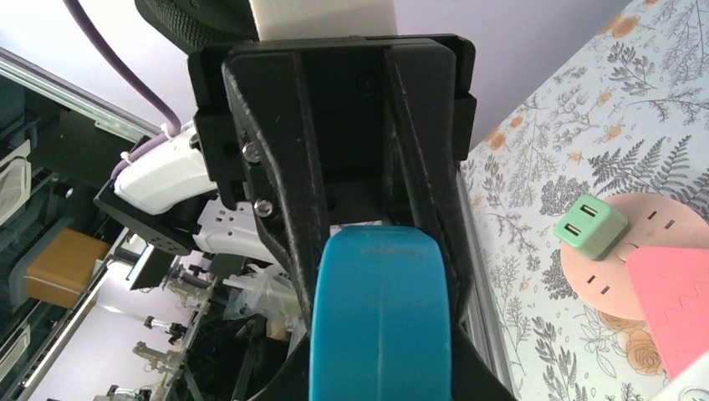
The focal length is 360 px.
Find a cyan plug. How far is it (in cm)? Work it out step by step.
Pixel: (592, 227)
Edge pixels: (570, 209), (614, 245)
Span in the image = sqrt((614 - 570)**2 + (245 - 209)**2) = 57 px
True span ~ 4.5 cm
Depth = focal length * true span / span in the image = 360 * 4.5 / 57 = 28.4 cm
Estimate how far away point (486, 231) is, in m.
0.49
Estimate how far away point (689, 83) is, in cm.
33.9
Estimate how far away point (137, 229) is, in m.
0.40
